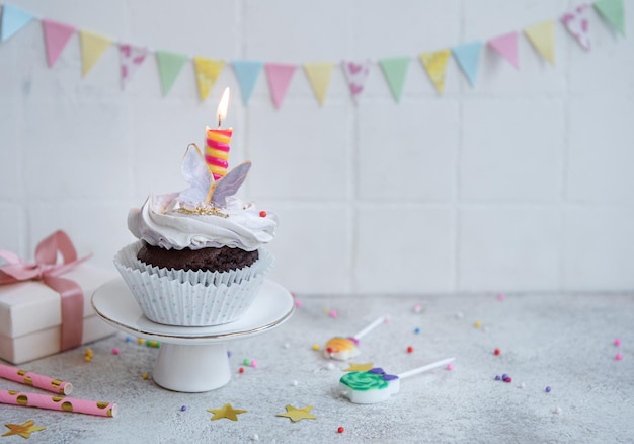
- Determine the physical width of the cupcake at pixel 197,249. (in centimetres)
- 7.5 centimetres
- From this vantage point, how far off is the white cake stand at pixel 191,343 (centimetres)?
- 51.7 centimetres
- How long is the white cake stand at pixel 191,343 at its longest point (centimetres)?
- 9.8 centimetres
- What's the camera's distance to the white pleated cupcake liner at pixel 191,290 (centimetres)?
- 51.9 centimetres
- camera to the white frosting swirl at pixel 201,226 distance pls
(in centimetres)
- 52.1 centimetres
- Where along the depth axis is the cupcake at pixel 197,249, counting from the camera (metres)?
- 0.526 metres
